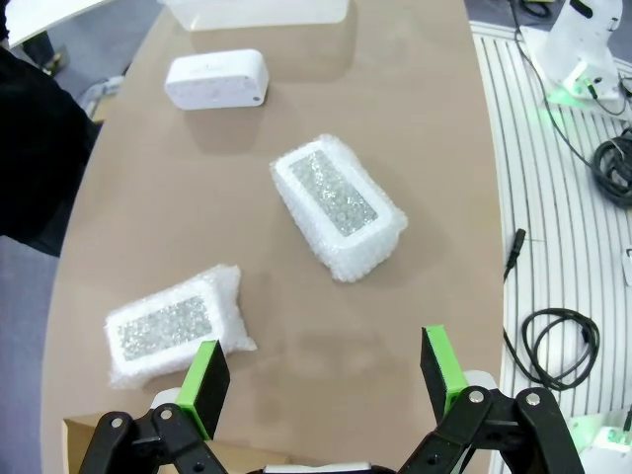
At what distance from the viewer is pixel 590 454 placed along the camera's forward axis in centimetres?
36.8

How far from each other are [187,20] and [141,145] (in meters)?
0.24

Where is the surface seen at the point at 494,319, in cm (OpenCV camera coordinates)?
(19.4, 8.5, 36.0)

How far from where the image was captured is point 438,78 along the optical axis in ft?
1.51

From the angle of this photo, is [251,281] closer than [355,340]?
No

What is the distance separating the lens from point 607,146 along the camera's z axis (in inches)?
20.84

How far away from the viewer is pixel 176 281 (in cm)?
40.7

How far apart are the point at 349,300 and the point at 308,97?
0.920ft

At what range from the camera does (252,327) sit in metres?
0.38

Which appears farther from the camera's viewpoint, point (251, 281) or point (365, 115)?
point (365, 115)

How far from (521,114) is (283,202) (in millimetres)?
504

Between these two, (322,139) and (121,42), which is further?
(121,42)

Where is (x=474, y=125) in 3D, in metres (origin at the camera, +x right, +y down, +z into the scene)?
(0.208, -0.156, 0.433)

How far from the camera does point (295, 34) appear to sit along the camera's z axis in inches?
20.13

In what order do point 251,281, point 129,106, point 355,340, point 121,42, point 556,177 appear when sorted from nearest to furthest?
point 355,340, point 251,281, point 129,106, point 556,177, point 121,42

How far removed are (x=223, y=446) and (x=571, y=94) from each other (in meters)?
0.86

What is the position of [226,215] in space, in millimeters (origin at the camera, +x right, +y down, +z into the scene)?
(-112, -33, 426)

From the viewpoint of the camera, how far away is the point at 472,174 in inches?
16.27

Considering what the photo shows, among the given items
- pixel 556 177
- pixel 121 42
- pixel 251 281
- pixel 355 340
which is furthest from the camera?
pixel 121 42

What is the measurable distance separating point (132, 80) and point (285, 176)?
390 mm

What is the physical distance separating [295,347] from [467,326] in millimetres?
188

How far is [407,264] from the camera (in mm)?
389

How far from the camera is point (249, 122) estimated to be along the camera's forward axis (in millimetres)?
465
